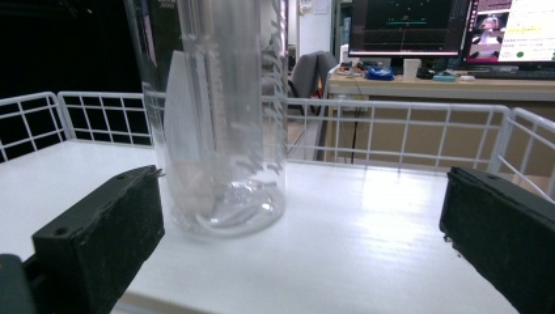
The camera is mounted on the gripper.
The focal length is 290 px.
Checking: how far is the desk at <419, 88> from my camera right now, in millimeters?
approx. 1356 mm
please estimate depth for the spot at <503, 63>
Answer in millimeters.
approx. 1545 mm
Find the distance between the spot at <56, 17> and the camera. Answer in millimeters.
approx. 1085 mm
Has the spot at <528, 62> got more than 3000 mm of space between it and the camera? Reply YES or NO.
NO
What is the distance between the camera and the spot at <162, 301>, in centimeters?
approx. 11.9 cm
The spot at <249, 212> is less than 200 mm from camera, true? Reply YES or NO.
YES
